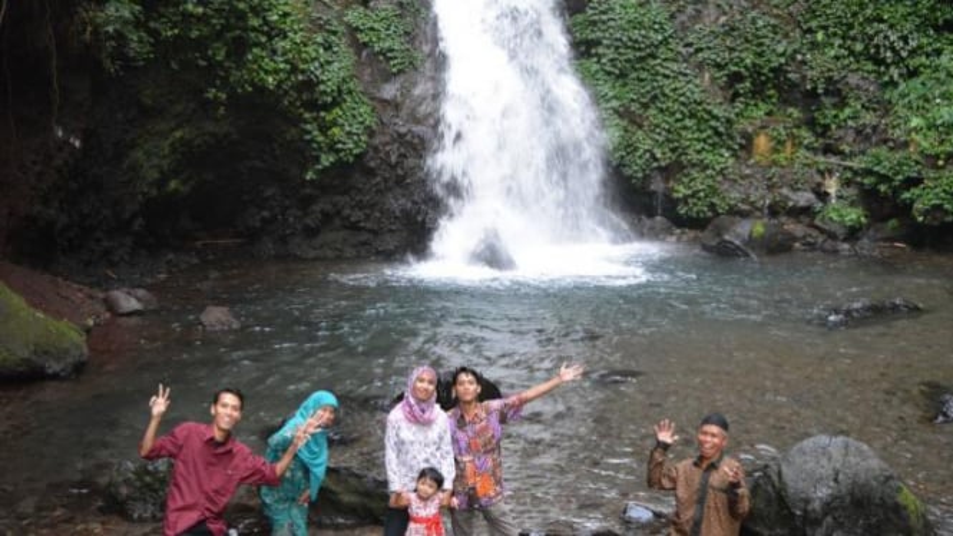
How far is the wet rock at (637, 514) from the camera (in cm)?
649.2
